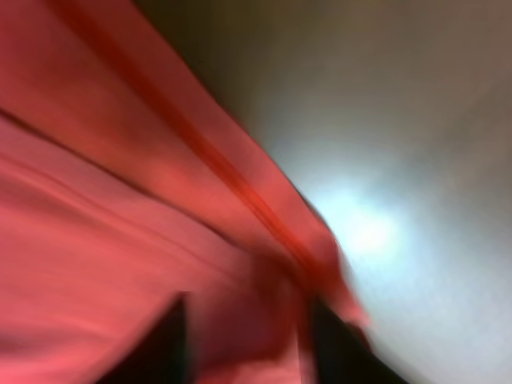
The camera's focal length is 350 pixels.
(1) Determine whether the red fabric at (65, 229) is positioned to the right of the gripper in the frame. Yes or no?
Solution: no
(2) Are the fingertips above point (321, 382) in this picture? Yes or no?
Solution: yes
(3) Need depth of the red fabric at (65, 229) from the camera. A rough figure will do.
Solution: 0.13m
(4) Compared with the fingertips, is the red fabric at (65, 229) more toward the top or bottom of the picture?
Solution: top
